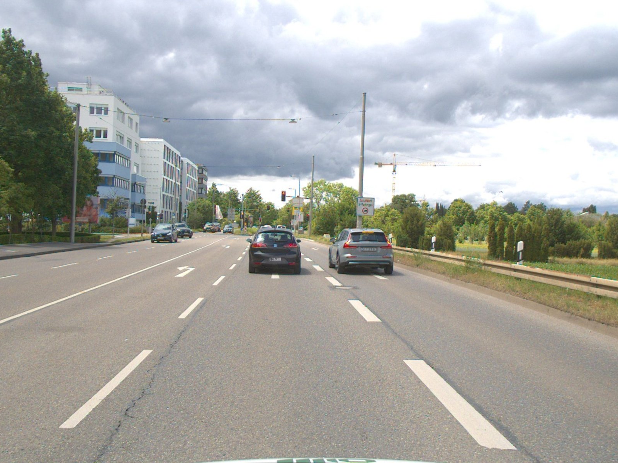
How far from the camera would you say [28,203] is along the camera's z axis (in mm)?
38390

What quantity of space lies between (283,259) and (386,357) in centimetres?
1221

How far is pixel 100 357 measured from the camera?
7145 millimetres

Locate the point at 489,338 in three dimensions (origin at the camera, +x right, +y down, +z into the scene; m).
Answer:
(2.52, 1.44, 8.80)

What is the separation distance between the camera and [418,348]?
802 centimetres

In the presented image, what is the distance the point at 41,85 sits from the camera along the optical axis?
39.0 meters

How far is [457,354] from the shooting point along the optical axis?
25.2 ft

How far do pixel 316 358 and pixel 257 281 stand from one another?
32.7 ft

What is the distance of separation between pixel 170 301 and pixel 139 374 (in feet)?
20.3

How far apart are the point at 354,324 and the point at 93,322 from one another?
412 centimetres

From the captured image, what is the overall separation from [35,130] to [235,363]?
35.5m

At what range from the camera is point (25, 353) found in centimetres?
729

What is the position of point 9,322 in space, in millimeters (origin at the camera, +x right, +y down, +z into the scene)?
(-4590, 1332, 9440)

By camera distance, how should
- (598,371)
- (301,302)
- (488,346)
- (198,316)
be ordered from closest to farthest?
(598,371) < (488,346) < (198,316) < (301,302)

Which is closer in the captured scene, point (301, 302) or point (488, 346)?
point (488, 346)

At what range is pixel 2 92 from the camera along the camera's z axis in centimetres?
3734

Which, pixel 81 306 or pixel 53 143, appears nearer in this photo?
pixel 81 306

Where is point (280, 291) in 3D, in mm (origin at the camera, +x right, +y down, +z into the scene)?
(-669, 1358, 14786)

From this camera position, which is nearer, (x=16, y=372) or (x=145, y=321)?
(x=16, y=372)

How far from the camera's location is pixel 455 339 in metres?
8.79

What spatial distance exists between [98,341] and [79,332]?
0.82 m

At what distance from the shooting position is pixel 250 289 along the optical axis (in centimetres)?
1513

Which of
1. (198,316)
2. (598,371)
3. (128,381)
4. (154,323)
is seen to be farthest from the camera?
(198,316)
